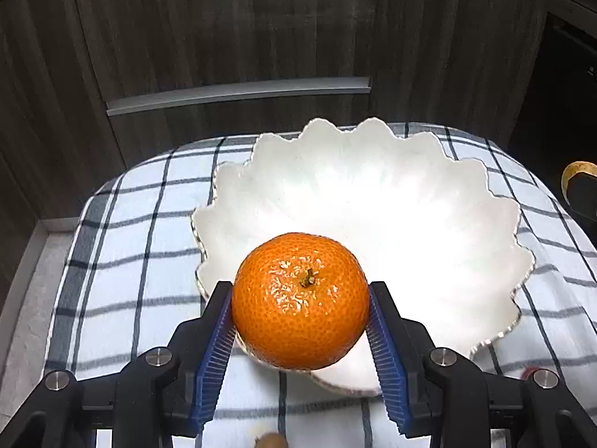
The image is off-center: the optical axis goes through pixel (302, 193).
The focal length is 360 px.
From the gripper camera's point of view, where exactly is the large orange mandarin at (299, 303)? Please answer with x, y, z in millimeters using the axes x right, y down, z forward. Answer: [0, 28, 95]
